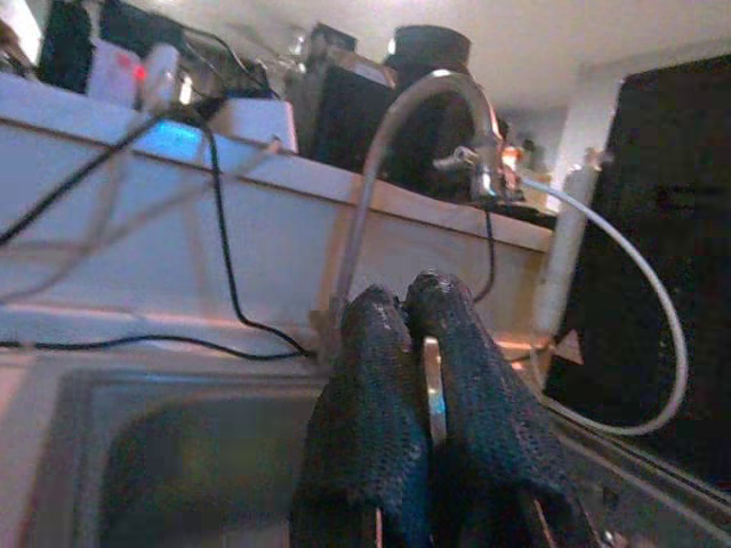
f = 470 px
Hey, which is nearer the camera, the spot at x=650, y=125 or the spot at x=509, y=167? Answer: spot at x=509, y=167
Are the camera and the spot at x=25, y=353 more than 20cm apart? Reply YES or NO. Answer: YES
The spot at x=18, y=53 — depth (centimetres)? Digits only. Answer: 41.1
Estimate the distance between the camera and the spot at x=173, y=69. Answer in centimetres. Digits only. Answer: 44.2
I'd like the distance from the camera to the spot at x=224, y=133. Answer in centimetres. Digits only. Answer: 45.2
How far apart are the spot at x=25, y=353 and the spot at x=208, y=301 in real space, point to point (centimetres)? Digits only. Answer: 17.0
